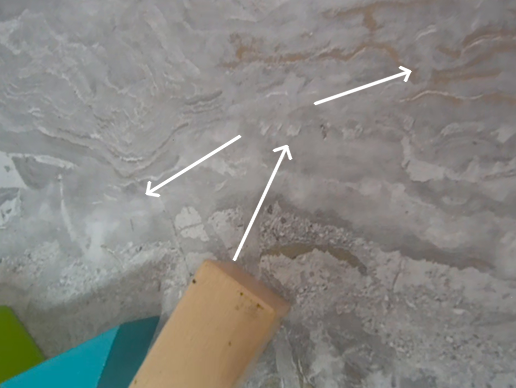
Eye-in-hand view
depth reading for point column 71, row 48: 18.7cm
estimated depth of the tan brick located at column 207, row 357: 11.2cm
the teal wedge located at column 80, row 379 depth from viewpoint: 12.5cm
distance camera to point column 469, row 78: 13.8cm
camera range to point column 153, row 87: 17.1cm
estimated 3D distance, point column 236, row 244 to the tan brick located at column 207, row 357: 4.6cm
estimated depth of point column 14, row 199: 17.9cm
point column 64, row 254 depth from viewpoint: 16.6cm
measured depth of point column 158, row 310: 15.0cm
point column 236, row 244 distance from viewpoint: 14.7cm
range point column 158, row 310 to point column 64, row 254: 5.3cm
